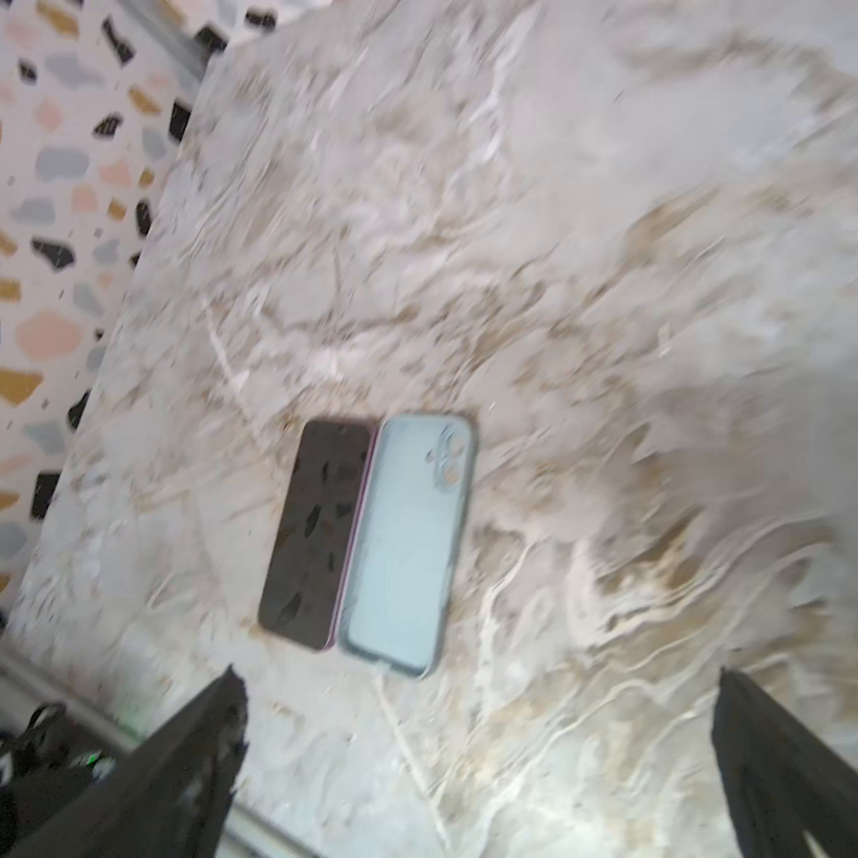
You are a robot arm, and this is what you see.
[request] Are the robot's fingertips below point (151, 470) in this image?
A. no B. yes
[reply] B. yes
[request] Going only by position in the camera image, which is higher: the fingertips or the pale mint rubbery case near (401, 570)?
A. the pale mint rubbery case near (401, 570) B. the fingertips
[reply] A. the pale mint rubbery case near (401, 570)
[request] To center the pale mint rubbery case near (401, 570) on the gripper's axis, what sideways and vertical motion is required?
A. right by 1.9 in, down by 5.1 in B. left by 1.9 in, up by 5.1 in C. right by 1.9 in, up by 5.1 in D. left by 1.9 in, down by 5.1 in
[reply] D. left by 1.9 in, down by 5.1 in
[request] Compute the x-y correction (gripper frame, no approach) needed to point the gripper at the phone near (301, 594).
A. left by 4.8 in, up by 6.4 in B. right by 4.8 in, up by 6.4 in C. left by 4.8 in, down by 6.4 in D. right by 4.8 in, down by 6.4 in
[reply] C. left by 4.8 in, down by 6.4 in
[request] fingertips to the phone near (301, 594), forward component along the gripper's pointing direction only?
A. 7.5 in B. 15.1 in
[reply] A. 7.5 in
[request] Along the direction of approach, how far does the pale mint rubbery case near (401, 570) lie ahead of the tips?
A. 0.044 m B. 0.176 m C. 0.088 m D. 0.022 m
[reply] B. 0.176 m
